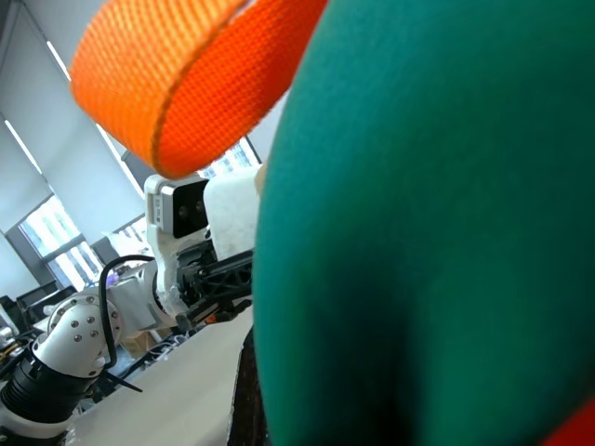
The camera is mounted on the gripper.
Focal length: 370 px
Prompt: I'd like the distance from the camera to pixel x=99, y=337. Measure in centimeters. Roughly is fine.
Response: 30 cm

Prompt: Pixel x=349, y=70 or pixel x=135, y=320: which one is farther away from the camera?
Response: Pixel x=135, y=320

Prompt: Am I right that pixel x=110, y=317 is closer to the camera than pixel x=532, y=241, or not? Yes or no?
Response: No

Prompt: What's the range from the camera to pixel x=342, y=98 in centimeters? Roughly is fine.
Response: 5 cm

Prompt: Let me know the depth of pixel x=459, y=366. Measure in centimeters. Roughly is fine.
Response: 6 cm

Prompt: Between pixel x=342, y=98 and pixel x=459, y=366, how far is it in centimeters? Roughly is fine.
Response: 4 cm

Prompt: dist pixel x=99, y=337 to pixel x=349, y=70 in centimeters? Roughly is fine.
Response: 32 cm

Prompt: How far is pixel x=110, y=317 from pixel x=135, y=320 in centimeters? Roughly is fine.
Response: 2 cm

